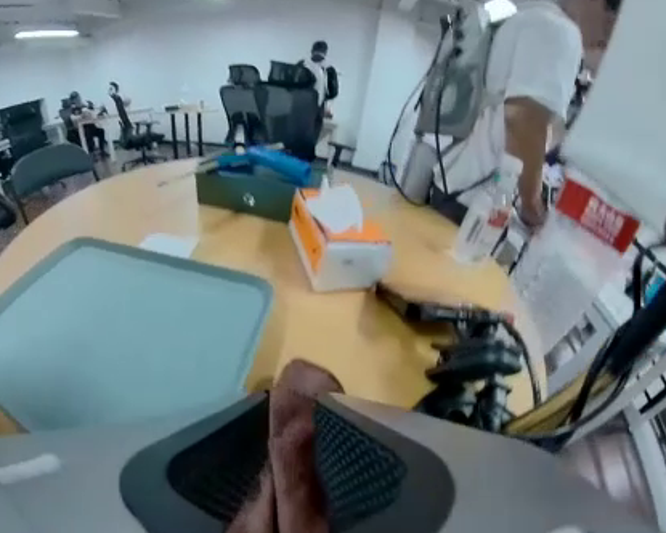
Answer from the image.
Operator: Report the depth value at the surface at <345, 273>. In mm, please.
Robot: 295 millimetres
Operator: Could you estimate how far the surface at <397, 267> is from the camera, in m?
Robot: 0.397 metres
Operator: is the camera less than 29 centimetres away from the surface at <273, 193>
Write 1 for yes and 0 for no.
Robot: 0
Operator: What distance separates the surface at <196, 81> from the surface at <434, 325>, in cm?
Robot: 477.9 centimetres
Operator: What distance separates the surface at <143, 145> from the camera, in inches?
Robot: 95.0 inches
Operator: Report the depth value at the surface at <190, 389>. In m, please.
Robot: 0.166 metres
